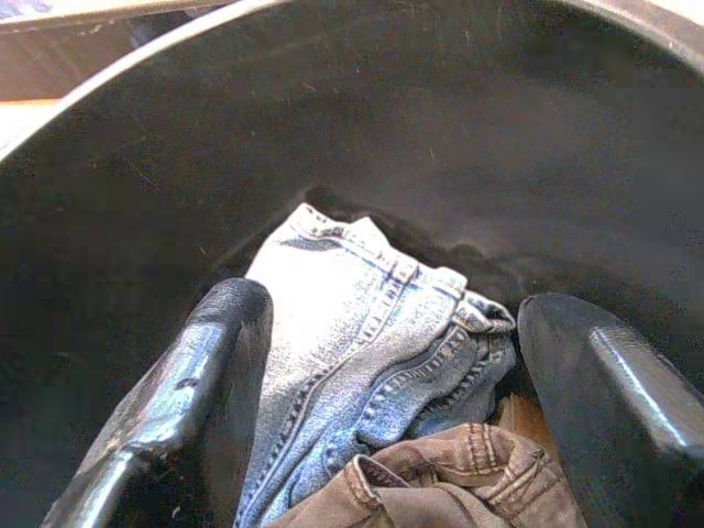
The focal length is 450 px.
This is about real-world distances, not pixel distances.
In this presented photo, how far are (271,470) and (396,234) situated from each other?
0.17 m

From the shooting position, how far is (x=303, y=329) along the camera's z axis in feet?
0.97

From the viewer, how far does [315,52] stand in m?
0.22

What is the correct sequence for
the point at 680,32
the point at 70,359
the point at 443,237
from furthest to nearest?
the point at 443,237
the point at 70,359
the point at 680,32

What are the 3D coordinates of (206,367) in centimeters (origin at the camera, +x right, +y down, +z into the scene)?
(-2.2, 1.5, 6.5)

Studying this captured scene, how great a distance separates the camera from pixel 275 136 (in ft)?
0.89

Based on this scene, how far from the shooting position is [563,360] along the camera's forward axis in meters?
0.08

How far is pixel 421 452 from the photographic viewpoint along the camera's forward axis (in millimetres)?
225

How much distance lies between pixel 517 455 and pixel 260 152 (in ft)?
0.72

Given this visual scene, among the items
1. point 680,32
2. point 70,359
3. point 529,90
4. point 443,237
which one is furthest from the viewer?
point 443,237

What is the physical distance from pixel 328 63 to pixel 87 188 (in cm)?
14.4

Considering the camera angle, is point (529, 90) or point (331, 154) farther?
point (331, 154)

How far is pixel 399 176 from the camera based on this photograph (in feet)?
0.95

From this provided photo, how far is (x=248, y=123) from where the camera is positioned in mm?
260

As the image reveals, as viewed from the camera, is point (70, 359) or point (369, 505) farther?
point (70, 359)

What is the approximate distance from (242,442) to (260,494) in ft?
0.69

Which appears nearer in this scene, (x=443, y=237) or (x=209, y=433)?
(x=209, y=433)

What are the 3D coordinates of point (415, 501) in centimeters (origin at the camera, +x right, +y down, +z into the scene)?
(2.6, 10.8, 20.5)

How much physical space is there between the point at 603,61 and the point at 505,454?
17.2 cm

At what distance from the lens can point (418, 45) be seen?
0.20 m

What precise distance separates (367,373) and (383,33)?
184mm

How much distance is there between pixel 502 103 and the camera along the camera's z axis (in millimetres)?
204

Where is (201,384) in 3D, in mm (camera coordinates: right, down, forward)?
(-21, 17, 62)
